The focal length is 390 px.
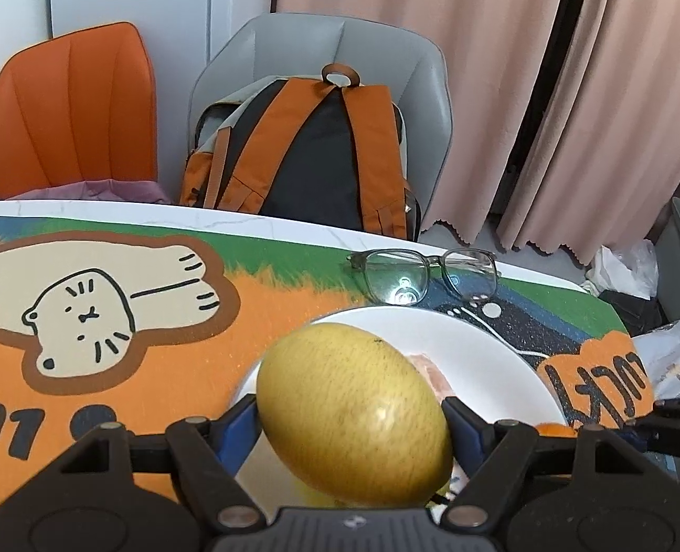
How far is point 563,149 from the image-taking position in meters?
1.260

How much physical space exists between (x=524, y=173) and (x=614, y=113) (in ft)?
1.538

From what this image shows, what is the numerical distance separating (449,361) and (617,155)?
154.5 centimetres

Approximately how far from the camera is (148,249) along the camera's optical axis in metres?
0.332

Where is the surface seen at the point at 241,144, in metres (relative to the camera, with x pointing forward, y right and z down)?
(0.559, -0.150, -0.201)

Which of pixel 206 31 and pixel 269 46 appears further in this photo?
pixel 206 31

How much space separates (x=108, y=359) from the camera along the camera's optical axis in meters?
0.244

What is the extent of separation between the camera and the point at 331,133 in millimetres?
567

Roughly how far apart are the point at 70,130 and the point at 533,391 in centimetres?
103.9

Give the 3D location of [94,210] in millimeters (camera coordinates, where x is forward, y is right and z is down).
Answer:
(369, -273, -78)

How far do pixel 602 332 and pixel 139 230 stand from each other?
18.54 inches

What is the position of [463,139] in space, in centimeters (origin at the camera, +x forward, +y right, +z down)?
(133.3, 44.9, -51.3)

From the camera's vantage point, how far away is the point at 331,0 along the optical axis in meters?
1.058

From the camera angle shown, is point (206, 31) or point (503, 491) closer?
point (503, 491)

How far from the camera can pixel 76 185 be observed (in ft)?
2.639

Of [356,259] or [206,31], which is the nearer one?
[356,259]

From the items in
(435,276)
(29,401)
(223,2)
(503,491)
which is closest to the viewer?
(503,491)

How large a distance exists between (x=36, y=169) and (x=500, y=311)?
1026 millimetres

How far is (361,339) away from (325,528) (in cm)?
7.6

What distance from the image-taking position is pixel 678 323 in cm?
109.6

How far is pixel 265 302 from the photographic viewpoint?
30.2cm

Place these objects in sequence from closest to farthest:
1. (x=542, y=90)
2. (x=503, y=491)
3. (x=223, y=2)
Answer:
(x=503, y=491) → (x=223, y=2) → (x=542, y=90)

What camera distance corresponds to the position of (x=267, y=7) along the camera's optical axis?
100.5cm
